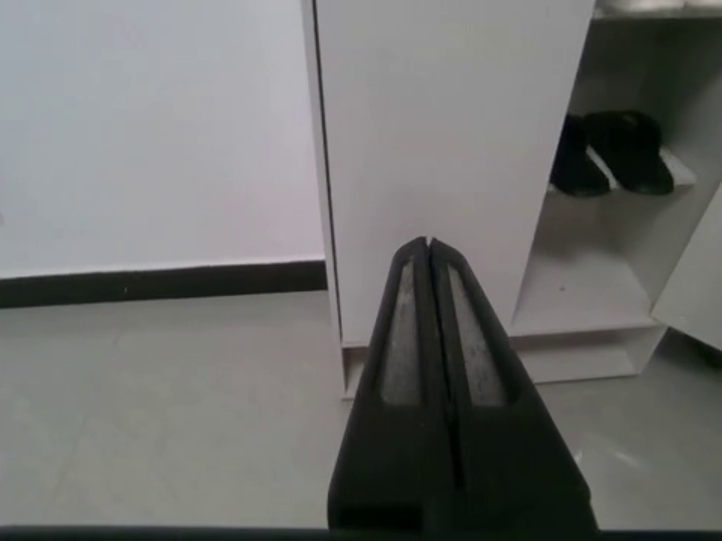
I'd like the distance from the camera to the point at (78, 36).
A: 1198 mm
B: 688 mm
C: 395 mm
B

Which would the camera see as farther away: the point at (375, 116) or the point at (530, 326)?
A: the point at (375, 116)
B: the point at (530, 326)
B

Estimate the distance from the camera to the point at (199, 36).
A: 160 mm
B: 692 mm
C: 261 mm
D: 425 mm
B

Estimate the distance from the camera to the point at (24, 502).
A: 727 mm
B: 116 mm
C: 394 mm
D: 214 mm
A

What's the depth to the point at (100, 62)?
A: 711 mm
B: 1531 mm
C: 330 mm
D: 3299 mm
A

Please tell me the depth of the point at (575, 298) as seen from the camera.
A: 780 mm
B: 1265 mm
A

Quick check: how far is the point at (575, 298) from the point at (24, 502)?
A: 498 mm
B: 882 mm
B

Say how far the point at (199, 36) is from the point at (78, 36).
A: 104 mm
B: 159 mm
B

